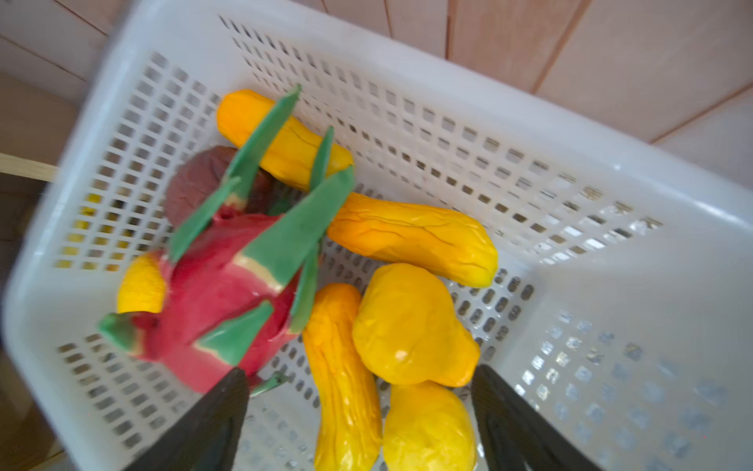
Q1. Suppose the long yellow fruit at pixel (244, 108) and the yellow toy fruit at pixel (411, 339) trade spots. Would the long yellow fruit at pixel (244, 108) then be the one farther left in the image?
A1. No

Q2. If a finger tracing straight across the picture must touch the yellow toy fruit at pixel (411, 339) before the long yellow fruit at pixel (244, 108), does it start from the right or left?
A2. Right

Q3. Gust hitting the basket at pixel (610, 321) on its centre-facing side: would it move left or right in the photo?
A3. Right

